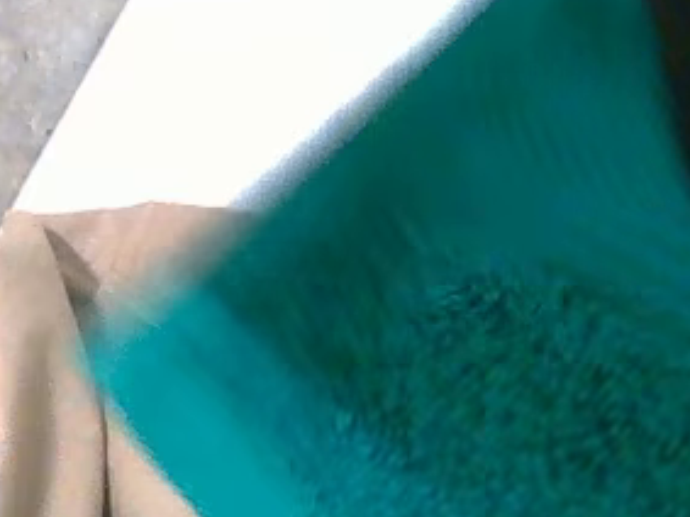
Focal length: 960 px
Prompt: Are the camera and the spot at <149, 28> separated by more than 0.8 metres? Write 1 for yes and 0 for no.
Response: 0

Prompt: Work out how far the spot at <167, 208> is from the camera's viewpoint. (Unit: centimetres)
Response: 34.3 centimetres

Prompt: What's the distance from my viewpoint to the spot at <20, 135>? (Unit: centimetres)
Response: 47.3 centimetres

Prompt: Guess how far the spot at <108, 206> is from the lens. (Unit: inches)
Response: 14.9 inches

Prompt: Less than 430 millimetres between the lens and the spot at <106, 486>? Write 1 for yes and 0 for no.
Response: 1

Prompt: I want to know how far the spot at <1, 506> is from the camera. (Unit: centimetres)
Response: 22.6 centimetres

